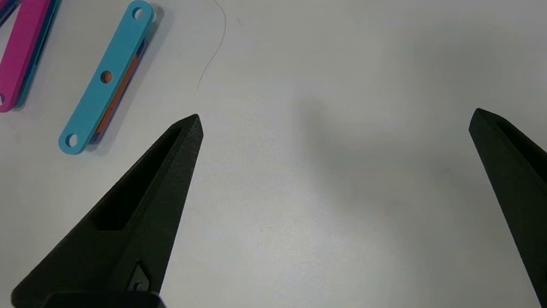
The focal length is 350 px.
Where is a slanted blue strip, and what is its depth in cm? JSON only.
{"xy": [132, 28], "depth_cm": 24.5}
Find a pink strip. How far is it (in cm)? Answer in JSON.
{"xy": [25, 34], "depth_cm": 25.7}
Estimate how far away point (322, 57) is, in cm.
23.6
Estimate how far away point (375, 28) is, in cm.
23.3
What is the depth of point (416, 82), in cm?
22.6
